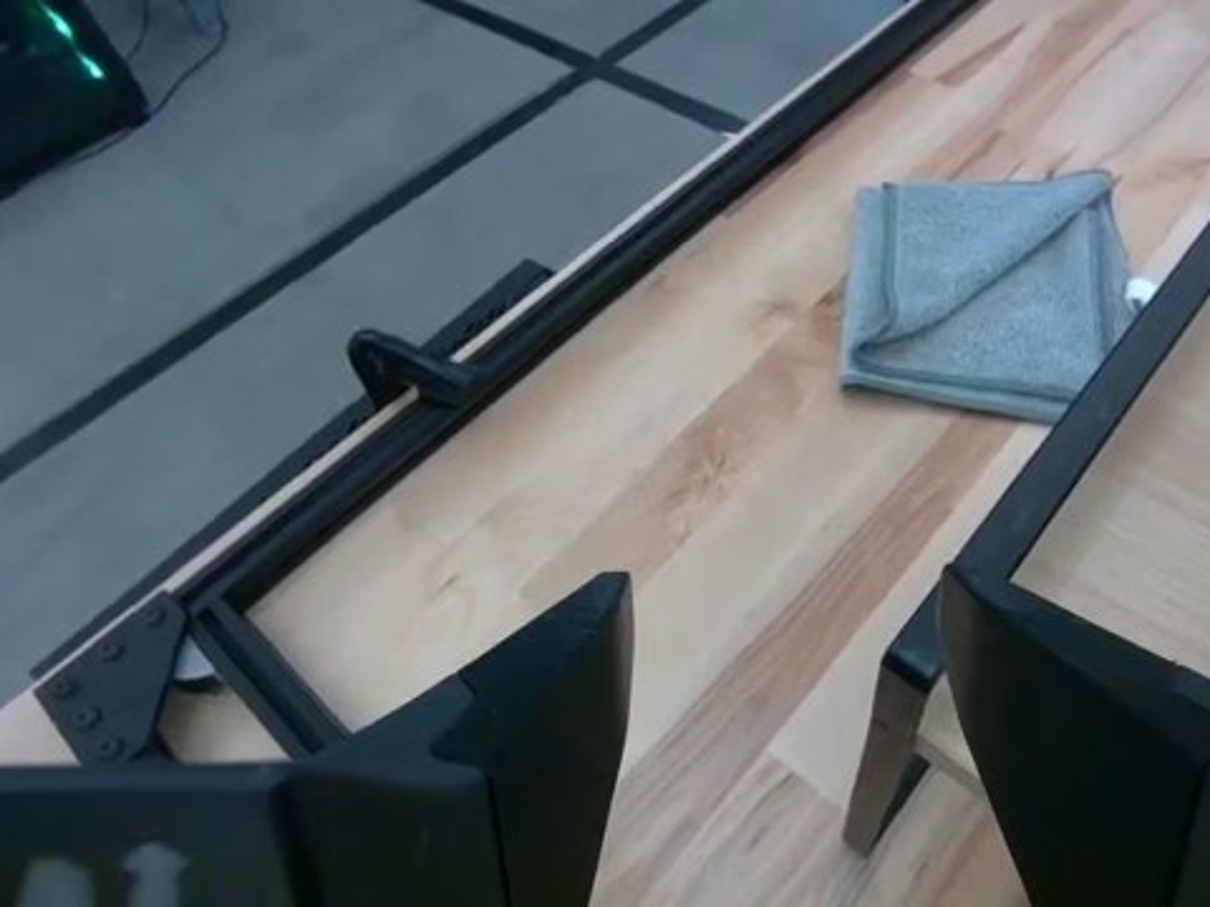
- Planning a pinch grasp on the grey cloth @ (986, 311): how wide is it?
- about 14.7 centimeters
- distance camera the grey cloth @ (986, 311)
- about 43.7 centimeters
